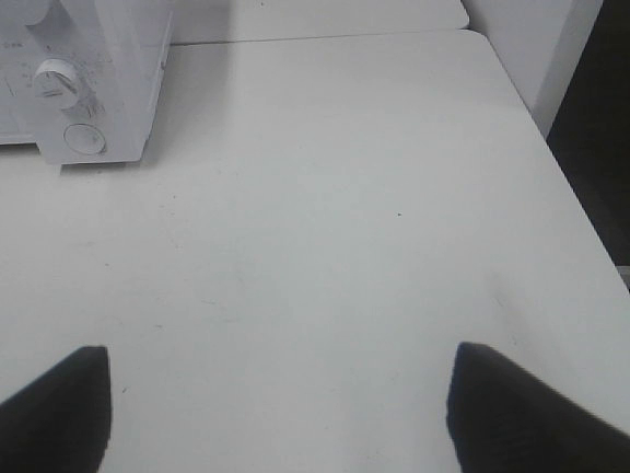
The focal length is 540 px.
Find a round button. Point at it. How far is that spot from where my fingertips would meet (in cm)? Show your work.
Where the fingertips would meet: pixel (280, 383), depth ≈ 12.0 cm
Round button: pixel (82, 137), depth ≈ 50.4 cm
Forward = object depth − fingertip depth = 50.4 − 12.0 = 38.4 cm
Right of the fingertips ≈ -18.1 cm
Down from the fingertips ≈ -12.7 cm
Straight-line distance = √(forward² + right² + down²) = √(38.4² + (-18.1)² + (-12.7)²) = 44.3 cm
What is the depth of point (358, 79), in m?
0.63
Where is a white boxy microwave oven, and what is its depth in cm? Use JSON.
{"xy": [116, 67], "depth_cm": 45.7}
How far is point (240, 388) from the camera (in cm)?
38.5
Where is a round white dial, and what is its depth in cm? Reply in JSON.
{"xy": [58, 82], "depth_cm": 44.2}
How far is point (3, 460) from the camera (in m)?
0.07
